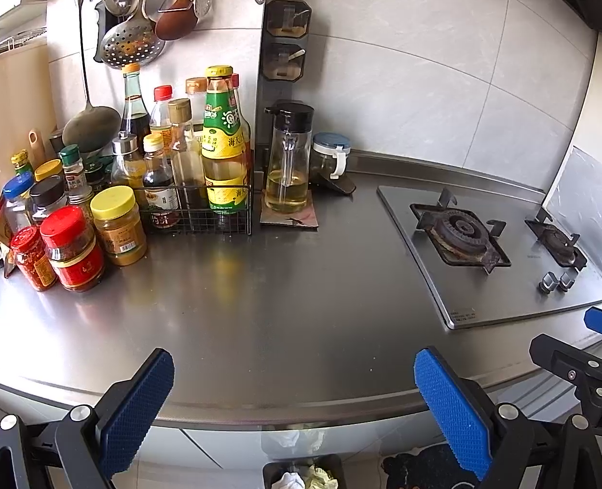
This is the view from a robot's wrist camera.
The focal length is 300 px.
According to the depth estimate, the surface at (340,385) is 0.310 meters from the camera.
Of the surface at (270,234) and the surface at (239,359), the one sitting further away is the surface at (270,234).
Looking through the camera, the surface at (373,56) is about 0.568 meters away.
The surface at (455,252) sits 0.517 meters from the camera.
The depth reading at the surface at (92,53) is 0.366 meters.
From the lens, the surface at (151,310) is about 0.358 meters away.
